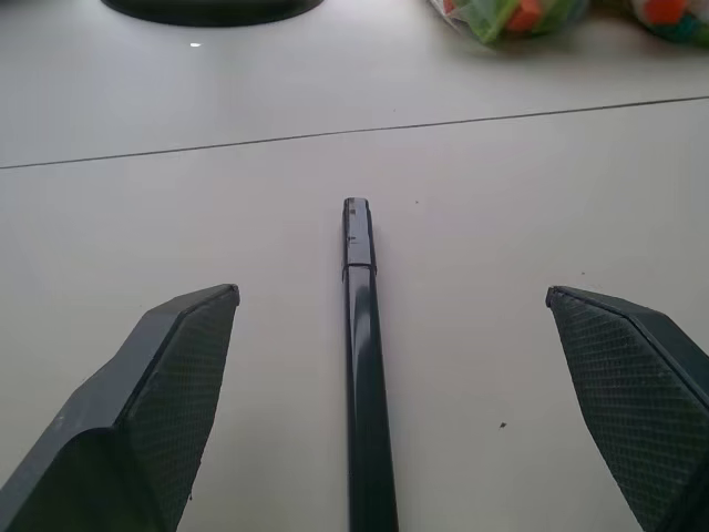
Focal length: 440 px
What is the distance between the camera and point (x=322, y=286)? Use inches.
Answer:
5.6 in
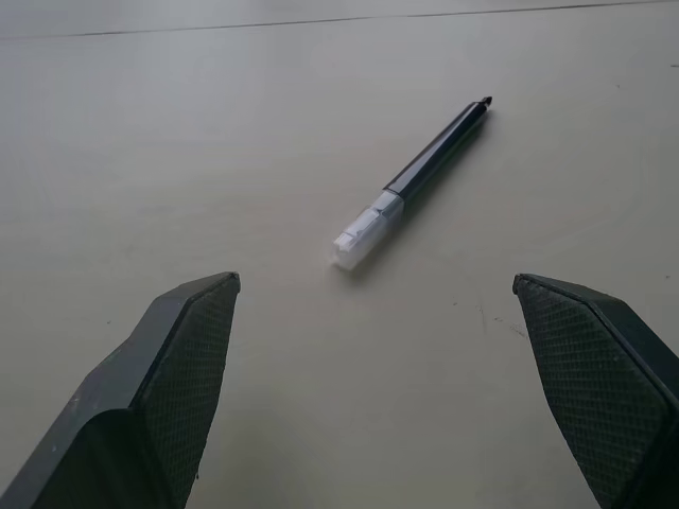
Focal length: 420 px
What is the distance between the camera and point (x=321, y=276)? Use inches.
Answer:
5.5 in
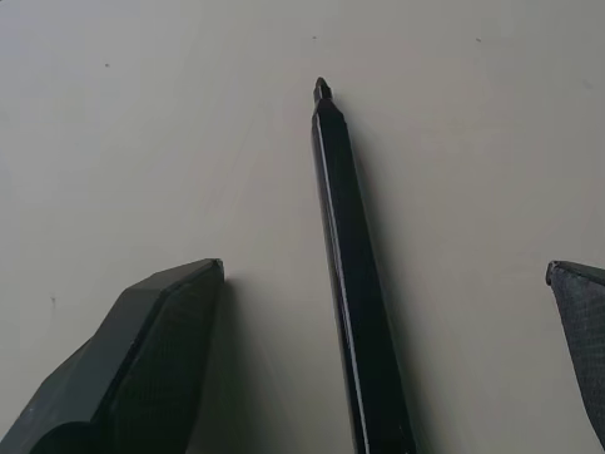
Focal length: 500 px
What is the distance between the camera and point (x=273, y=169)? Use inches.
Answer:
4.8 in
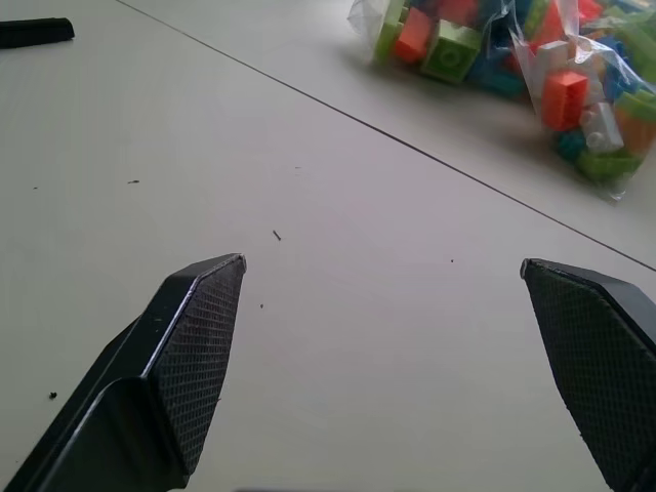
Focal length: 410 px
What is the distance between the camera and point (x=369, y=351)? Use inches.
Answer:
5.7 in
